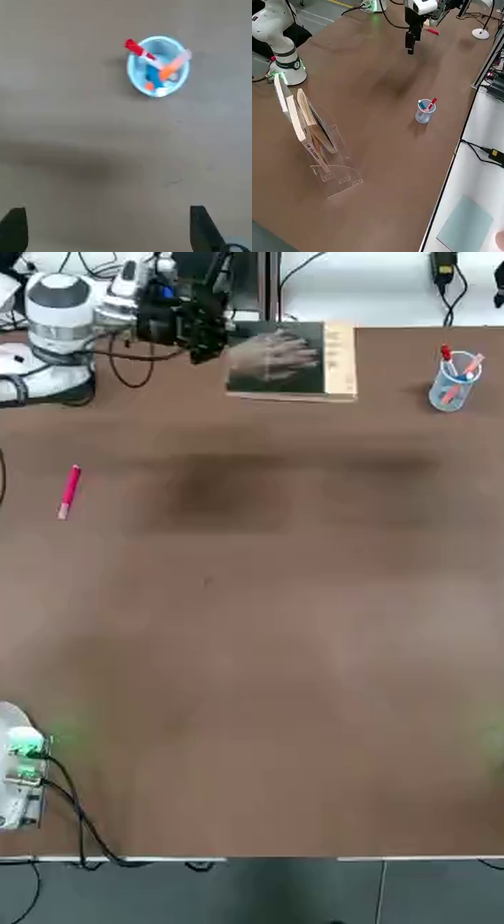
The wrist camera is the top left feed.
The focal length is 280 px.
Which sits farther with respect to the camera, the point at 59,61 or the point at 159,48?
the point at 59,61

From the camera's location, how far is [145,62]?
0.451 meters

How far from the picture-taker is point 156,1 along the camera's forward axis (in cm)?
50.1

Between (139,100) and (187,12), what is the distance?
0.183 m

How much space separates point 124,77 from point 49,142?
19.2cm

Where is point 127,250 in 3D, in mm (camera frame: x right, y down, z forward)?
(2, 233, 531)

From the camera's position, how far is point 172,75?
0.445m

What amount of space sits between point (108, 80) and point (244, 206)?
13.20 inches

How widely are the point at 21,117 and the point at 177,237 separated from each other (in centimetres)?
37.5

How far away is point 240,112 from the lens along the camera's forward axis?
0.491 meters

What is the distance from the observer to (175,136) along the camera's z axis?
509 mm

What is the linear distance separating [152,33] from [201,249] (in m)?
0.447

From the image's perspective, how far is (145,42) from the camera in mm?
413

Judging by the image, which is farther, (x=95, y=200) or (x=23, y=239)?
(x=95, y=200)

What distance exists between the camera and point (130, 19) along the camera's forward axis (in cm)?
50.9

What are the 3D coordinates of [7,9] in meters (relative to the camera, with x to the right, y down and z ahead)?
(-0.238, -0.234, 0.542)

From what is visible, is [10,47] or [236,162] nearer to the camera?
[236,162]

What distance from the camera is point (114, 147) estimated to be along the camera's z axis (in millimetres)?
525

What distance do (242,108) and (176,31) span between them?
0.600ft

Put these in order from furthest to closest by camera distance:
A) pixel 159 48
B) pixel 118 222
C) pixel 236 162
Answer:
pixel 118 222 → pixel 236 162 → pixel 159 48

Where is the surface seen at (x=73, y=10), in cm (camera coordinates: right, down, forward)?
(-10.2, -22.4, 52.3)

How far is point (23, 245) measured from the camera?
141 millimetres

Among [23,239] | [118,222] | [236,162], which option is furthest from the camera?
[118,222]
